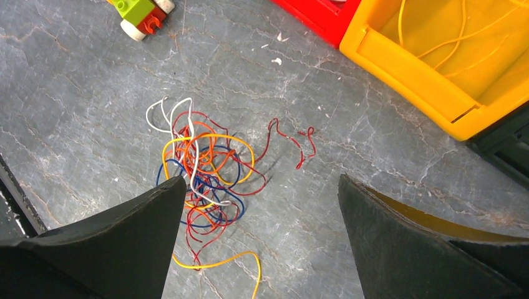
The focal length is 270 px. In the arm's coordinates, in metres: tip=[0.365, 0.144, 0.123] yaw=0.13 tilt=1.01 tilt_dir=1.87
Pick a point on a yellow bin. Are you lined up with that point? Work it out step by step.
Yellow bin: pixel (443, 48)
Going straight down, the gripper lands at: (294, 180)
Offset right in the picture ~ 0.131 m
Offset up in the picture ~ 0.111 m
Picture right, in the arm's axes = (cos(yaw), sin(yaw)) = (cos(0.13), sin(0.13)) = (0.992, 0.130)
Picture up, in the arm's axes = (-sin(yaw), cos(yaw)) = (-0.130, 0.992)
Move = offset right * picture right + offset up * picture up = 0.131 * (0.992, 0.130) + 0.111 * (-0.130, 0.992) = (0.116, 0.127) m
Target = tip + move = (0.365, 0.144) + (0.116, 0.127) = (0.481, 0.271) m
Length of the move = sqrt(0.116**2 + 0.127**2) = 0.172 m
Lined up (within 0.02 m)? 0.172 >= 0.02, so no
